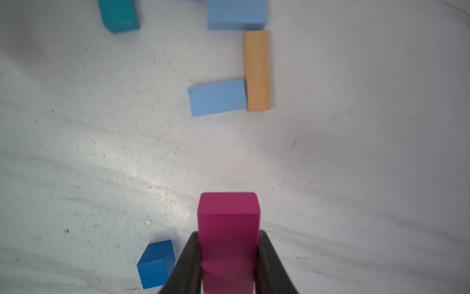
> Depth comparison between the pink brick seen at (229, 212) and the light blue brick seen at (213, 98): which is farther?
light blue brick
> I need the length of the light blue brick seen at (213, 98). [mm] Leave out the unit.
59
